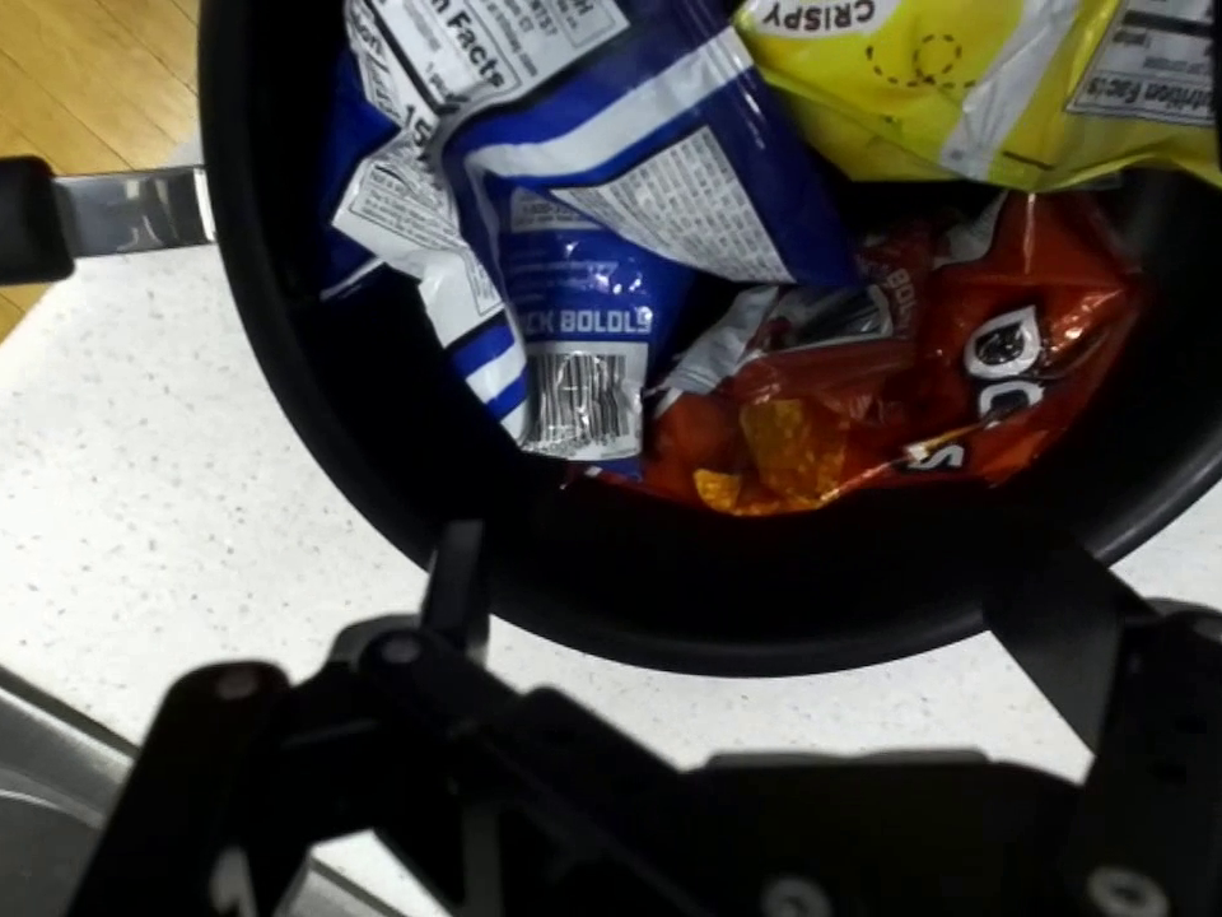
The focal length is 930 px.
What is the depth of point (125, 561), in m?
0.31
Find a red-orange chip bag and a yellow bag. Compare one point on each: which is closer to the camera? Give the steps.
Red-orange chip bag: at (914, 380), depth ≈ 23.7 cm
Yellow bag: at (1016, 93), depth ≈ 18.0 cm
Comparison: 18.0 < 23.7
Closer: yellow bag
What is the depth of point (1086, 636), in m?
0.12
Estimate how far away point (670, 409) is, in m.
0.24
